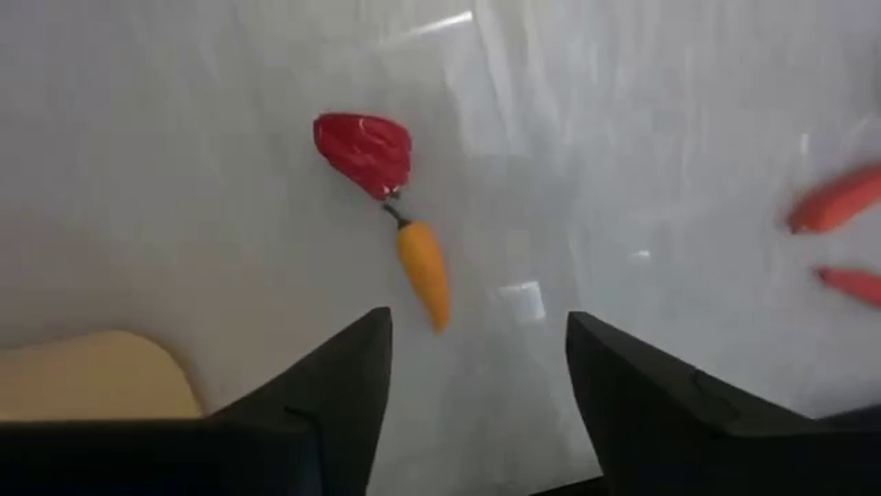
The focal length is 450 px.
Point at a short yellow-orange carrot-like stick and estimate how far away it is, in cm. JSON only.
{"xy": [423, 270], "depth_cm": 19.0}
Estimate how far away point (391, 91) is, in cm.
17.9
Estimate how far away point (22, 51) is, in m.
0.170
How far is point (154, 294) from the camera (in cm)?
19.6
